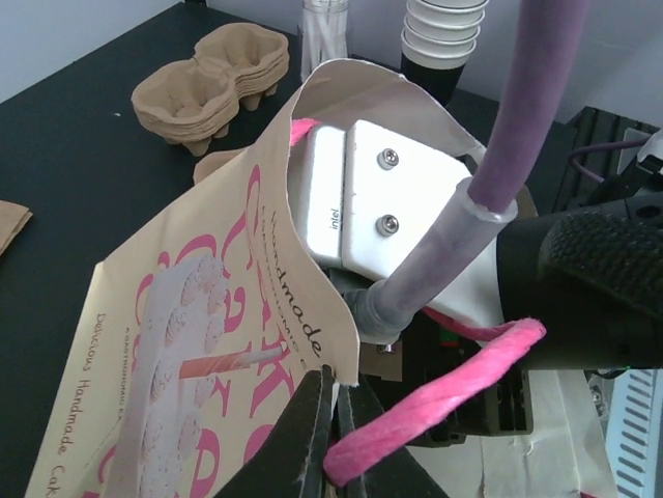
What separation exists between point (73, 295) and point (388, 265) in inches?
15.60

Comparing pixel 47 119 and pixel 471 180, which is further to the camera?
pixel 47 119

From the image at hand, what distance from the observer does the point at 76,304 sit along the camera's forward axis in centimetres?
38.4

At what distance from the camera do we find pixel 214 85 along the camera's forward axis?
1.617ft

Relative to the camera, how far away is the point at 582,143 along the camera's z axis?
543 millimetres

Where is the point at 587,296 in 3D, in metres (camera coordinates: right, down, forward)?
(0.076, 0.013, 0.119)

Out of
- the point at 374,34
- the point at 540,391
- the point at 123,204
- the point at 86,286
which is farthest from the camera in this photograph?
the point at 374,34

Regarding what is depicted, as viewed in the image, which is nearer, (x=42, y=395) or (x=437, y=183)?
(x=437, y=183)

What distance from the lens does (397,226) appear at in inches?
3.99

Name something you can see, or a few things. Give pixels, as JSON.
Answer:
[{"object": "bag", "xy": [206, 341]}, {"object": "pink rope handle", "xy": [445, 389]}]

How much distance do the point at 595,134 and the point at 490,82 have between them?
173 mm

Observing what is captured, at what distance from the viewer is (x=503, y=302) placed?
5.25 inches

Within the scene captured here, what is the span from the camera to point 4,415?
325 millimetres

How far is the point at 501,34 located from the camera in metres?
0.578

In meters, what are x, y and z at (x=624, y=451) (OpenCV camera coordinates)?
(0.237, 0.163, 0.327)

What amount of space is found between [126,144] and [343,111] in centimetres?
45.2

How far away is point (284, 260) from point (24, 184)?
0.508 metres

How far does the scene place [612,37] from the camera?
52.6cm
